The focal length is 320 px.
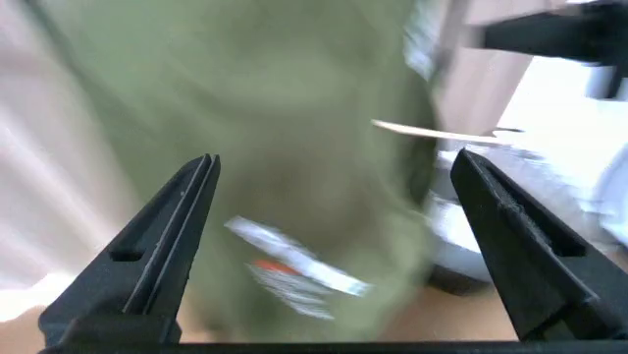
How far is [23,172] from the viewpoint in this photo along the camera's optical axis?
0.845 m

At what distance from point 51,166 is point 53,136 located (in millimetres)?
108

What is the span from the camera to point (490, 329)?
1042 millimetres

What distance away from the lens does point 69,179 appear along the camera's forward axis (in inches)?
35.45

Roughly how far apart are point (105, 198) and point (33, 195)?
0.173 metres

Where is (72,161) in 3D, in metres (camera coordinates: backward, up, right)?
(-0.864, 0.037, -0.642)

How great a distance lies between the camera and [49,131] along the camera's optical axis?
0.784m

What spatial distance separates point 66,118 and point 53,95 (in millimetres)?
62

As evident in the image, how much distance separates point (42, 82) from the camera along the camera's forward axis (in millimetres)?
700

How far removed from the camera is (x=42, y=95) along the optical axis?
2.365 feet

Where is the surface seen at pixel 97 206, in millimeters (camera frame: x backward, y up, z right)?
(-1003, -96, -666)

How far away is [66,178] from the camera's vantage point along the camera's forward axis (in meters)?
0.894

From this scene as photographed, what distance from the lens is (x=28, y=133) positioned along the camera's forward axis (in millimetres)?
770

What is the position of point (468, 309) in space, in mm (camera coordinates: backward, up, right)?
(-1089, -458, 543)

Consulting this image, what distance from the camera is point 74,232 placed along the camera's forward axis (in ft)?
3.485
